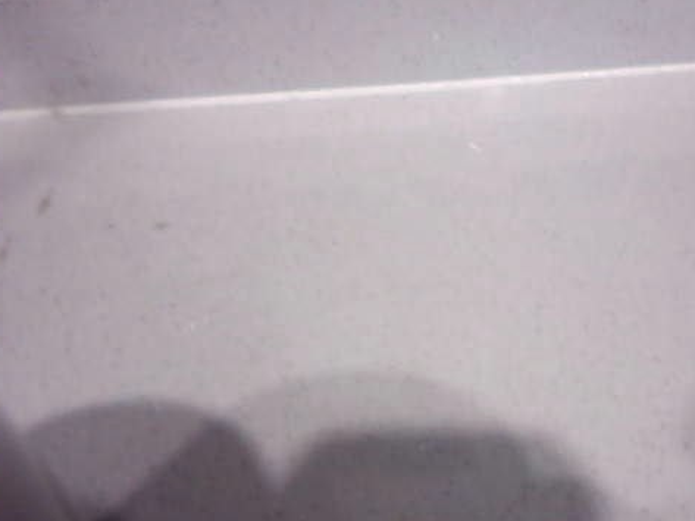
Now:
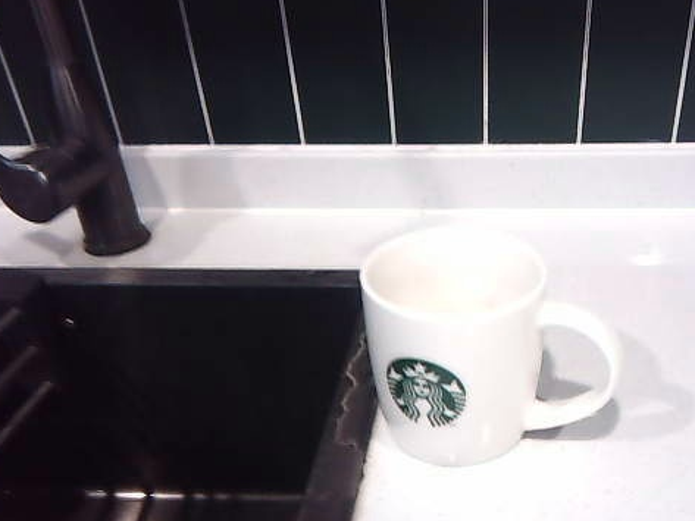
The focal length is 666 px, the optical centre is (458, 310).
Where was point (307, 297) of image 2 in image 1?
out of view
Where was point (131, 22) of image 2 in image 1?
out of view
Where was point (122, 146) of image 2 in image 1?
out of view
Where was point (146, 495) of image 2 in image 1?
out of view
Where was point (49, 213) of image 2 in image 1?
out of view
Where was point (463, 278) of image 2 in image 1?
out of view
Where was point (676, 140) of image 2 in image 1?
out of view
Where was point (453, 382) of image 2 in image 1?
out of view
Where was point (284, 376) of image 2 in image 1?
out of view
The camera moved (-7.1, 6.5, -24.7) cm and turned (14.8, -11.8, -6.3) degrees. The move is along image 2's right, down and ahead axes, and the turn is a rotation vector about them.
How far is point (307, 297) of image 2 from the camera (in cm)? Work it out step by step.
Match in image 1: out of view, so can't triangulate
Estimated depth ≈ 47.3 cm
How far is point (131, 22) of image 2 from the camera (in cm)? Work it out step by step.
Match in image 1: out of view, so can't triangulate
Estimated depth ≈ 51.6 cm
